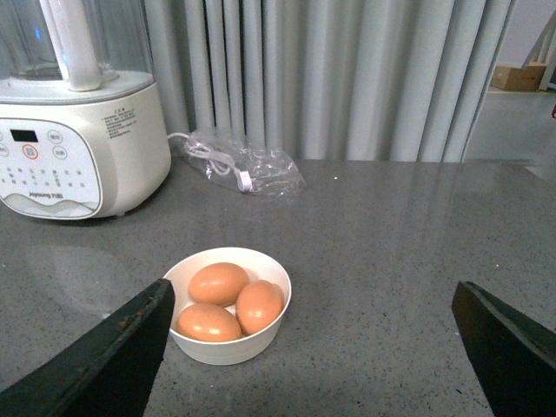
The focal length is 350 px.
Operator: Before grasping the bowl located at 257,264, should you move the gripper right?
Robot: no
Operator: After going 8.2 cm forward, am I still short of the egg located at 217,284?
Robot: yes
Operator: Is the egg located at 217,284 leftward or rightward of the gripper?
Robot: left
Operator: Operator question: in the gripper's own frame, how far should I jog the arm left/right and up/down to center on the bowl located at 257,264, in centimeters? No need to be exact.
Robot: 3 cm to the left / 15 cm down
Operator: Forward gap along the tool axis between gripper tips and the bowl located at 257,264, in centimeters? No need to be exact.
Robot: about 20 cm
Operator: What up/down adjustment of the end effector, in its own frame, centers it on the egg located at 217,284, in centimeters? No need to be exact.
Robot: 15 cm down
